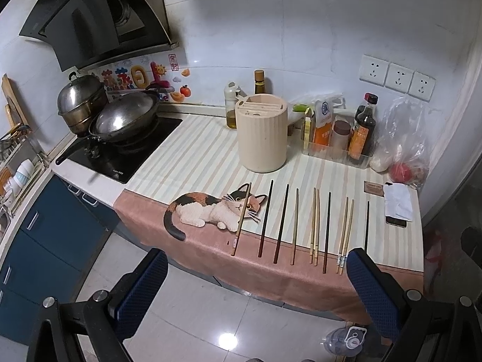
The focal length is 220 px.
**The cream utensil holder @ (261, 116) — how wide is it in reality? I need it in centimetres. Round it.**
14 centimetres

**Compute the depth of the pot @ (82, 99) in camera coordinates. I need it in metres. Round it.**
0.73 metres

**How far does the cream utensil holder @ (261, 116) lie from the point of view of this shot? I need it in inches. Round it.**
21 inches

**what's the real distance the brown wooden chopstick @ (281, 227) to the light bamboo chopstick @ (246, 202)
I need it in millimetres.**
127 millimetres

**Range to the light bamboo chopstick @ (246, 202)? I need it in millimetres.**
612 millimetres

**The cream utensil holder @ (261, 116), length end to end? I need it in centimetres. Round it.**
24 centimetres

